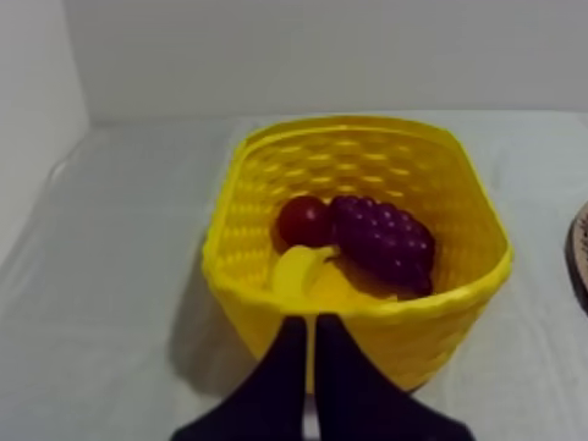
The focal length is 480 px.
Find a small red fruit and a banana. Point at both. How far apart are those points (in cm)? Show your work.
Small red fruit: pixel (302, 220), depth ≈ 40.7 cm
Banana: pixel (305, 275), depth ≈ 37.2 cm
Difference across the image ≈ 4.3 cm
Depth difference = 40.7 - 37.2 = 3.5 cm
Straight-line distance = √(difference across the image² + depth difference²) = √(4.3² + 3.5²) = 5.5 cm
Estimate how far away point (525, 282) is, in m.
0.37
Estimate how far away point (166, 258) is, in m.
0.45
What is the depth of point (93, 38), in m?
0.62
